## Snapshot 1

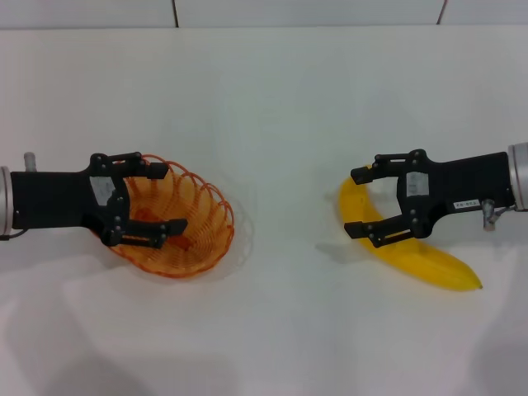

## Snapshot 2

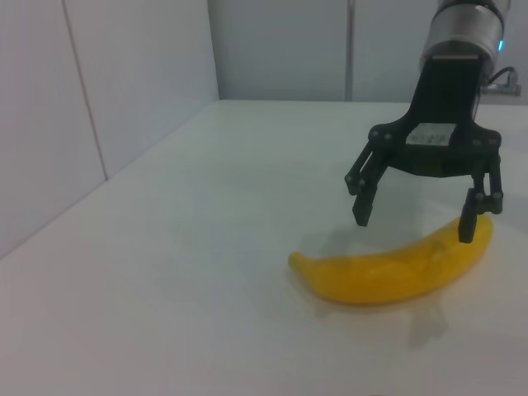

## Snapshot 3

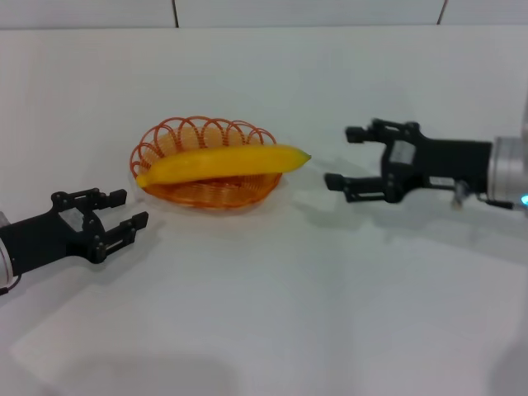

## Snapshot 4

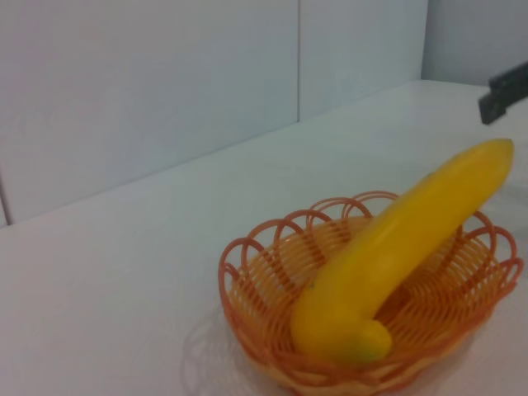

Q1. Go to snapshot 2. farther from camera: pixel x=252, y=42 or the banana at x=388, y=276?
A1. pixel x=252, y=42

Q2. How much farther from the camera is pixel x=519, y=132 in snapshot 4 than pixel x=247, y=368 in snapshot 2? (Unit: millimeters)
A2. 274

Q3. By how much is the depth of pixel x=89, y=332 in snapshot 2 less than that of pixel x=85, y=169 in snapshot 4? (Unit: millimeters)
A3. 72

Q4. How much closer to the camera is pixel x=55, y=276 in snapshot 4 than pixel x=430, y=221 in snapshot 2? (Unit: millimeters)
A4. 140

